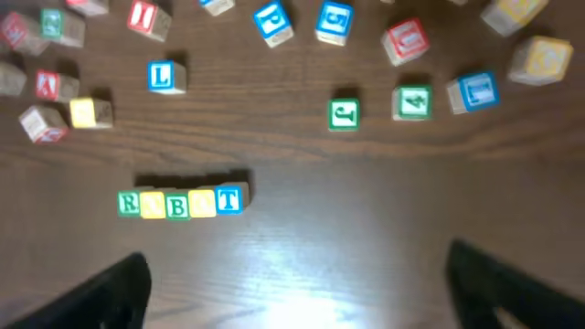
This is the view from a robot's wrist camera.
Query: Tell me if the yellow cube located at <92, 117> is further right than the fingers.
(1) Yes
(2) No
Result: 2
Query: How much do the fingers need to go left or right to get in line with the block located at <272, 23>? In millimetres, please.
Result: 19mm left
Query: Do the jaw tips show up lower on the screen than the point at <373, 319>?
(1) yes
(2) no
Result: 2
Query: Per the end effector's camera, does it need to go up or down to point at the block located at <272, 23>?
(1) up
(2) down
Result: 1
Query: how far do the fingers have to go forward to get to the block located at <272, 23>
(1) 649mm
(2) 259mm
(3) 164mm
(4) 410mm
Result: 2
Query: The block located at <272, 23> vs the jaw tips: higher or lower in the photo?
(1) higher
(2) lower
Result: 1
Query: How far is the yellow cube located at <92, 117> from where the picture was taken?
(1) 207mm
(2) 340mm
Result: 2
